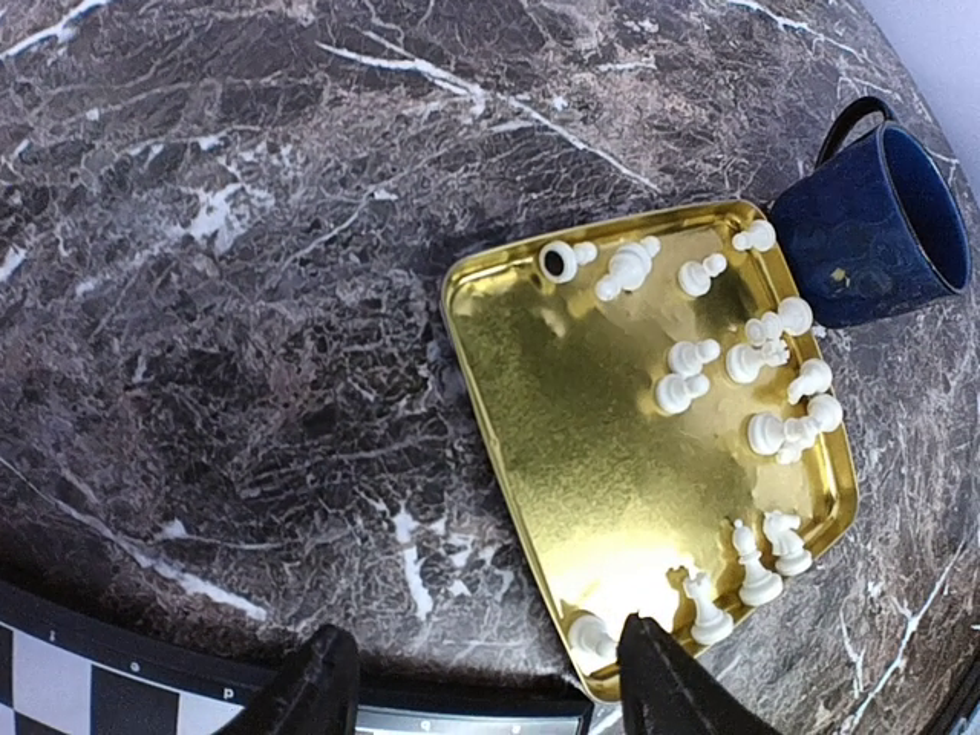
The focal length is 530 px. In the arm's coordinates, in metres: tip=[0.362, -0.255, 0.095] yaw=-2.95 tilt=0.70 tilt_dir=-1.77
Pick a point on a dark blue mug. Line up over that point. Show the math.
Dark blue mug: at (868, 228)
Where the gripper would land: (415, 579)
Error right in the image ≈ 0.180 m
Error up in the image ≈ 0.129 m
Image right, in the arm's axes = (cos(yaw), sin(yaw)) = (cos(-2.95), sin(-2.95)) = (-0.982, -0.190)
Image up, in the arm's axes = (-sin(yaw), cos(yaw)) = (0.190, -0.982)
Move = error right × image right + error up × image up = 0.180 × (-0.982, -0.190) + 0.129 × (0.190, -0.982) = (-0.152, -0.161) m
Goal = tip + move = (0.362, -0.255) + (-0.152, -0.161) = (0.210, -0.416) m
Length of the move = √((-0.152)² + (-0.161)²) = 0.221 m
Lined up already (within 0.02 m)? 0.221 ≥ 0.02, so no
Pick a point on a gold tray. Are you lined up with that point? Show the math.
Gold tray: at (623, 493)
Where the gripper would land: (415, 579)
Error right in the image ≈ 0.079 m
Error up in the image ≈ 0.028 m
Image right, in the arm's axes = (cos(yaw), sin(yaw)) = (cos(-2.95), sin(-2.95)) = (-0.982, -0.190)
Image up, in the arm's axes = (-sin(yaw), cos(yaw)) = (0.190, -0.982)
Move = error right × image right + error up × image up = 0.079 × (-0.982, -0.190) + 0.028 × (0.190, -0.982) = (-0.072, -0.043) m
Goal = tip + move = (0.362, -0.255) + (-0.072, -0.043) = (0.290, -0.298) m
Length of the move = √((-0.072)² + (-0.043)²) = 0.084 m
Lined up (within 0.02 m)? 0.084 ≥ 0.02, so no
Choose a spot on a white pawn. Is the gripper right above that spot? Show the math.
White pawn: at (760, 588)
Where the gripper would land: (415, 579)
Error right in the image ≈ 0.139 m
Error up in the image ≈ -0.018 m
Image right, in the arm's axes = (cos(yaw), sin(yaw)) = (cos(-2.95), sin(-2.95)) = (-0.982, -0.190)
Image up, in the arm's axes = (-sin(yaw), cos(yaw)) = (0.190, -0.982)
Move = error right × image right + error up × image up = 0.139 × (-0.982, -0.190) + (-0.018) × (0.190, -0.982) = (-0.140, -0.009) m
Goal = tip + move = (0.362, -0.255) + (-0.140, -0.009) = (0.222, -0.264) m
Length of the move = √((-0.140)² + (-0.009)²) = 0.140 m
Lined up (within 0.02 m)? 0.140 ≥ 0.02, so no
